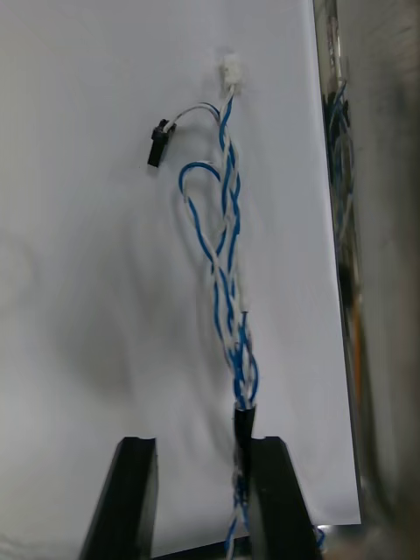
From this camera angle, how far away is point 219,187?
4.08 inches

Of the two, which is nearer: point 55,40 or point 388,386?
point 55,40

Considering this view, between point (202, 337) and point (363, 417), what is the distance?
2.79 inches

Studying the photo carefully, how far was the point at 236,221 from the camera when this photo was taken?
0.11m

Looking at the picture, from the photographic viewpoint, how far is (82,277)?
107 millimetres

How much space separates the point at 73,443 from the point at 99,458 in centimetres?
1.1

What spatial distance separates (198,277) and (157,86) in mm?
56

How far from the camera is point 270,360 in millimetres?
122

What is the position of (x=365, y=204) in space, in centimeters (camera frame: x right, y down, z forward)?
(5.1, -2.4, 10.8)

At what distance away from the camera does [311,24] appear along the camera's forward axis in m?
0.09

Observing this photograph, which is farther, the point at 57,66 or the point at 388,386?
the point at 388,386

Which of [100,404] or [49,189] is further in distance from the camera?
[100,404]

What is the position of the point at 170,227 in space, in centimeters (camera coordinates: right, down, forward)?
(-1.0, -1.6, 10.5)

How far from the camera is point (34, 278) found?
4.15 inches

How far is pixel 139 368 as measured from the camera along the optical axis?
11.7 centimetres

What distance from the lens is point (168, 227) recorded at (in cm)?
10.5

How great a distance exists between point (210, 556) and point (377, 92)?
18.0 centimetres
